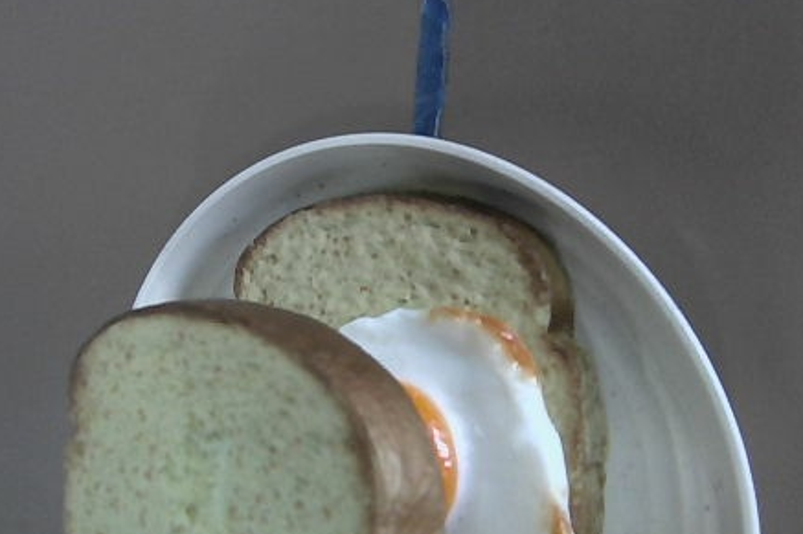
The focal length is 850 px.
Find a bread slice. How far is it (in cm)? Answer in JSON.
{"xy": [258, 509], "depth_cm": 15.0}
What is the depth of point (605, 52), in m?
0.234
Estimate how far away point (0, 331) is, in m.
0.377
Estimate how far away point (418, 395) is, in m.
0.222
